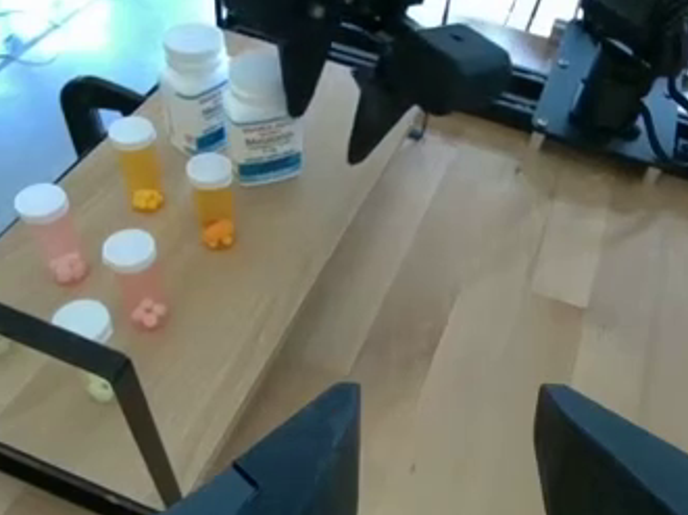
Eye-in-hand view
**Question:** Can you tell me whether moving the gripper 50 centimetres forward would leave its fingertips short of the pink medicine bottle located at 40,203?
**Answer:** no

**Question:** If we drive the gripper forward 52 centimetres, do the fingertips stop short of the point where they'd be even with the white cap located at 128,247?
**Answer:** no

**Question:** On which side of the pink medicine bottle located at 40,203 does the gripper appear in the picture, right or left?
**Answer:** right

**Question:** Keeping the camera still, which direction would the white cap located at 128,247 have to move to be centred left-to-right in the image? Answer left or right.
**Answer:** right

